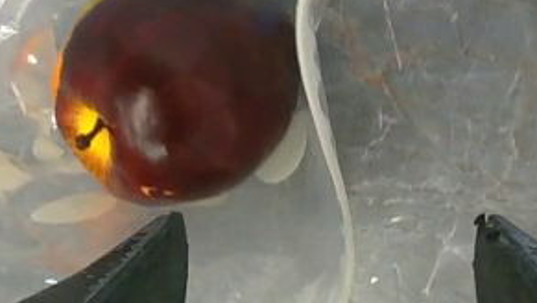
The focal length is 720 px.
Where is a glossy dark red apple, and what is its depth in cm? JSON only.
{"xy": [176, 74], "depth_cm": 22.0}
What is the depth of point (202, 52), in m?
0.224
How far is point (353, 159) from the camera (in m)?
0.316
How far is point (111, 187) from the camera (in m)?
0.235
